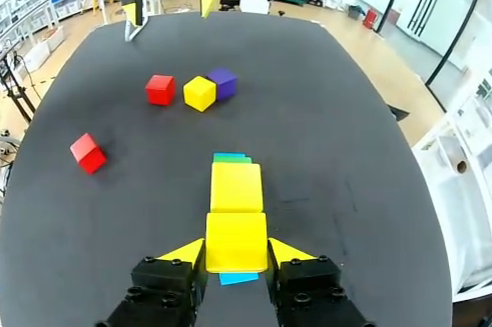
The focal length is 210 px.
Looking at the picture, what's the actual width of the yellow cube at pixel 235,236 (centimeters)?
3.2
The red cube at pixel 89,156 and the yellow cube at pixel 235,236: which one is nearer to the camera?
yellow cube
